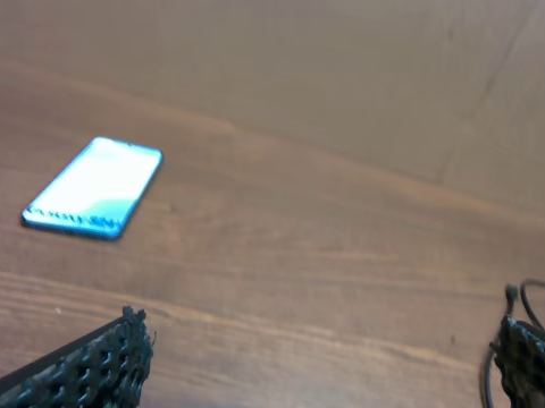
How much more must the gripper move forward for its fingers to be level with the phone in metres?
roughly 0.217 m
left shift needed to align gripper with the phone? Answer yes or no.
yes
